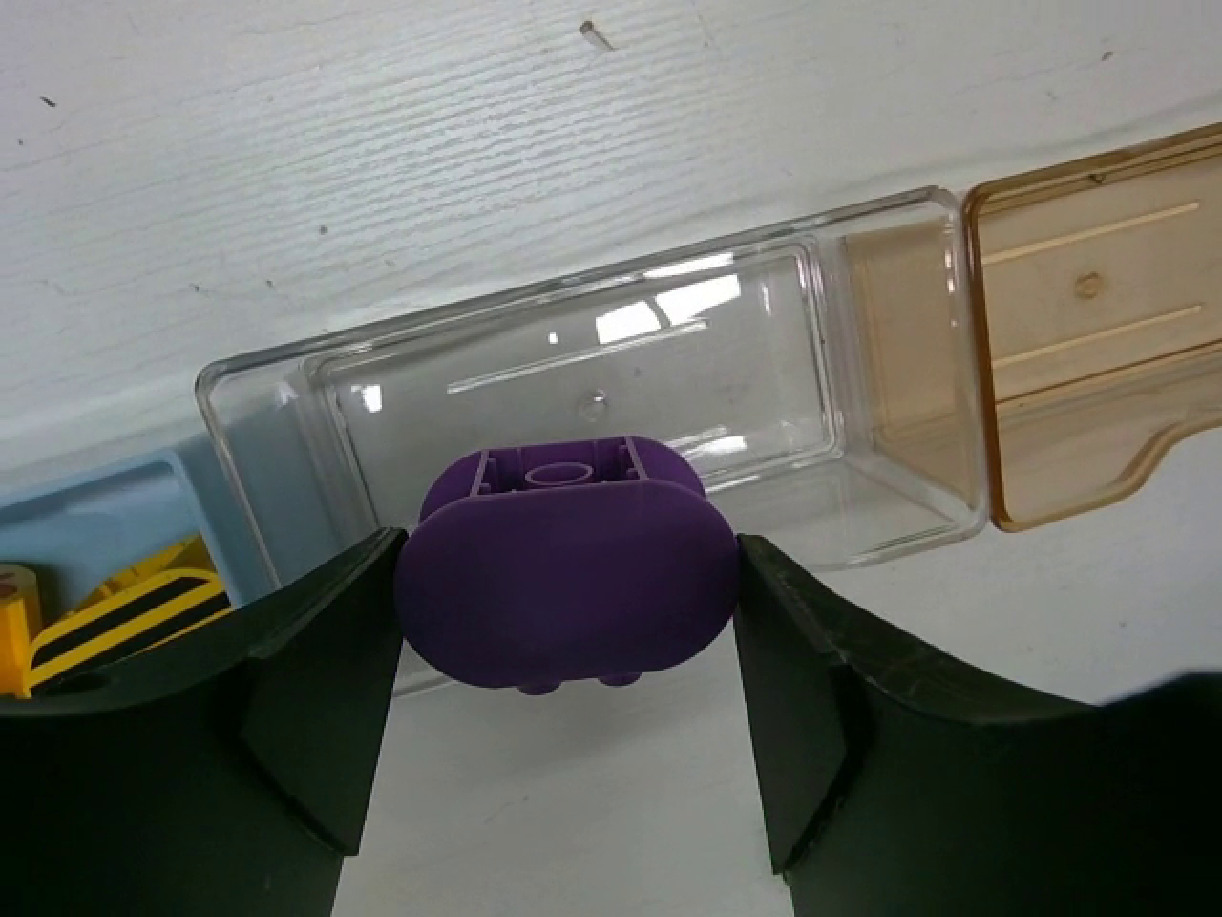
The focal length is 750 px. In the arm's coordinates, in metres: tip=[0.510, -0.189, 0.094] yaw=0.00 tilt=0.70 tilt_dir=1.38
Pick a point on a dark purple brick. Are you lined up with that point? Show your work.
Dark purple brick: at (573, 564)
Where the gripper would land if lowered straight down: (569, 550)
Offset right in the picture ≈ -0.002 m
Offset up in the picture ≈ 0.003 m
Picture right, in the arm's axes = (cos(yaw), sin(yaw)) = (cos(0.00), sin(0.00)) = (1.000, 0.000)
Picture up, in the arm's axes = (-sin(yaw), cos(yaw)) = (0.000, 1.000)
Move = offset right × picture right + offset up × picture up = -0.002 × (1.000, 0.000) + 0.003 × (0.000, 1.000) = (-0.002, 0.003) m
Goal = tip + move = (0.510, -0.189) + (-0.002, 0.003) = (0.508, -0.186) m
Distance to move = √((-0.002)² + 0.003²) = 0.004 m
Lined up (within 0.02 m)? 0.004 < 0.02, so yes
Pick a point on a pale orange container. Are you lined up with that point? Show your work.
Pale orange container: at (1098, 306)
Where the gripper would land if lowered straight down: (569, 550)
Offset right in the picture ≈ 0.177 m
Offset up in the picture ≈ 0.049 m
Picture right, in the arm's axes = (cos(yaw), sin(yaw)) = (cos(0.00), sin(0.00)) = (1.000, 0.000)
Picture up, in the arm's axes = (-sin(yaw), cos(yaw)) = (0.000, 1.000)
Move = offset right × picture right + offset up × picture up = 0.177 × (1.000, 0.000) + 0.049 × (0.000, 1.000) = (0.177, 0.049) m
Goal = tip + move = (0.510, -0.189) + (0.177, 0.049) = (0.687, -0.140) m
Distance to move = √(0.177² + 0.049²) = 0.184 m
Lined up (within 0.02 m)? 0.184 ≥ 0.02, so no
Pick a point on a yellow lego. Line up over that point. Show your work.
Yellow lego: at (105, 621)
Where the gripper would land if lowered straight down: (569, 550)
Offset right in the picture ≈ -0.110 m
Offset up in the picture ≈ -0.028 m
Picture right, in the arm's axes = (cos(yaw), sin(yaw)) = (cos(0.00), sin(0.00)) = (1.000, 0.000)
Picture up, in the arm's axes = (-sin(yaw), cos(yaw)) = (0.000, 1.000)
Move = offset right × picture right + offset up × picture up = -0.110 × (1.000, 0.000) + (-0.028) × (0.000, 1.000) = (-0.110, -0.028) m
Goal = tip + move = (0.510, -0.189) + (-0.110, -0.028) = (0.400, -0.217) m
Distance to move = √((-0.110)² + (-0.028)²) = 0.114 m
Lined up before the move (within 0.02 m)? 0.114 ≥ 0.02, so no
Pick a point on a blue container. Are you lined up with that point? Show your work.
Blue container: at (96, 526)
Where the gripper would land if lowered straight down: (569, 550)
Offset right in the picture ≈ -0.125 m
Offset up in the picture ≈ -0.012 m (measured parallel to the ground, though from here the point appears above the landing spot)
Picture right, in the arm's axes = (cos(yaw), sin(yaw)) = (cos(0.00), sin(0.00)) = (1.000, 0.000)
Picture up, in the arm's axes = (-sin(yaw), cos(yaw)) = (0.000, 1.000)
Move = offset right × picture right + offset up × picture up = -0.125 × (1.000, 0.000) + (-0.012) × (0.000, 1.000) = (-0.125, -0.012) m
Goal = tip + move = (0.510, -0.189) + (-0.125, -0.012) = (0.385, -0.201) m
Distance to move = √((-0.125)² + (-0.012)²) = 0.126 m
Lined up (within 0.02 m)? 0.126 ≥ 0.02, so no
